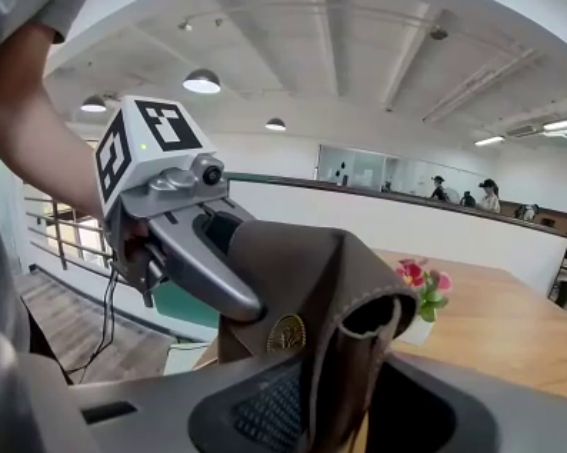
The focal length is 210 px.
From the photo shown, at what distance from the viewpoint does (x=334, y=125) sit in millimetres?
5113

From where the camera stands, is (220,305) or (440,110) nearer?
(220,305)

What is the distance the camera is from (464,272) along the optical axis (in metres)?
0.638

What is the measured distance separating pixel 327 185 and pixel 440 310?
0.676 meters

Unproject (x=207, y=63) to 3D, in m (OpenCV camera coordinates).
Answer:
(-1.912, -3.626, 4.462)

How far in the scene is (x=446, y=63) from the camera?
2.626 metres

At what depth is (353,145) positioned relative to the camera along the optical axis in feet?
16.665

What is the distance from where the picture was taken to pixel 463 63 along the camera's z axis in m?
2.396

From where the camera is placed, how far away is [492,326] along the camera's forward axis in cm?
31.1

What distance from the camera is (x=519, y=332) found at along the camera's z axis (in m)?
0.270

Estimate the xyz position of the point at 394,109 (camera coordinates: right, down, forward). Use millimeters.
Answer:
(2573, -3012, 4551)

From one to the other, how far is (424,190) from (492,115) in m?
2.587

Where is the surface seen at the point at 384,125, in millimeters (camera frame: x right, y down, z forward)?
(2369, -2603, 4723)

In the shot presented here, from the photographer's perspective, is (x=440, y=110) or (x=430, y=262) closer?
(x=430, y=262)

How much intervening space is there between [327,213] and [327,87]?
5.343m

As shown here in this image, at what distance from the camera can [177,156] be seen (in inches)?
6.76

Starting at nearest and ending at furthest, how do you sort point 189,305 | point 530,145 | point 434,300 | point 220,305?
point 220,305 → point 434,300 → point 189,305 → point 530,145

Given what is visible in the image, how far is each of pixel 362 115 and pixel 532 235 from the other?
5.146 m

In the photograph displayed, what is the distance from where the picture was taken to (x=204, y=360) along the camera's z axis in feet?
0.971

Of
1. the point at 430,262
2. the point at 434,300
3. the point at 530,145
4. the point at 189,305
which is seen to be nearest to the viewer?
the point at 434,300

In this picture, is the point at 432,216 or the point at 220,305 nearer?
the point at 220,305

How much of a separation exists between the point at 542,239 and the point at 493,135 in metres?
5.432

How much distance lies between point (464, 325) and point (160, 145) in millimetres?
586
